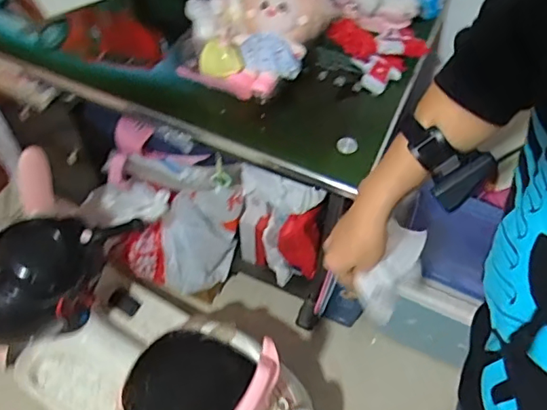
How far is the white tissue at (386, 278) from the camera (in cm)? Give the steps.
Endpoints: (425, 230), (371, 320)
Real span ≈ 13.6 cm
Span in the image = √((425 - 371)² + (320 - 230)²) = 105 px
Focal length ≈ 510 px
Distance from the camera = focal length · real span / span in the image = 510 · 13.6 / 105 = 66.1 cm
